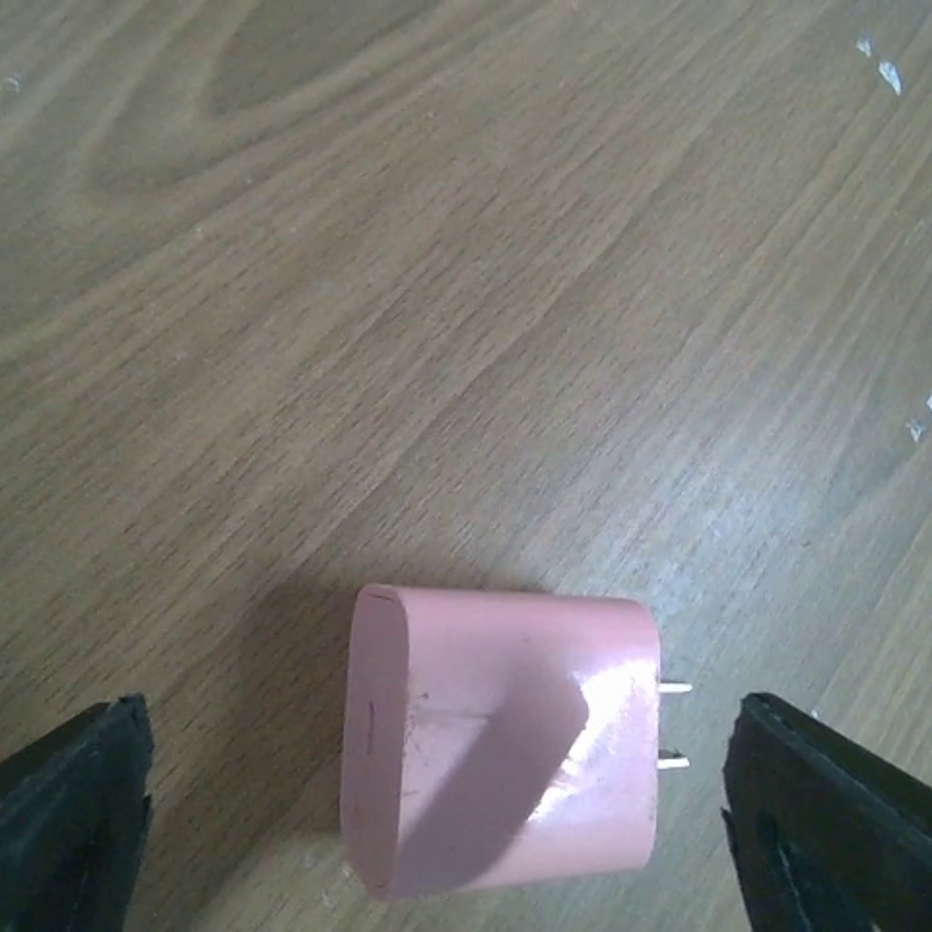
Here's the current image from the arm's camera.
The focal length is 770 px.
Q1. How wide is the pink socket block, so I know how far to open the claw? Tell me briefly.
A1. Around 0.048 metres, I'd say.

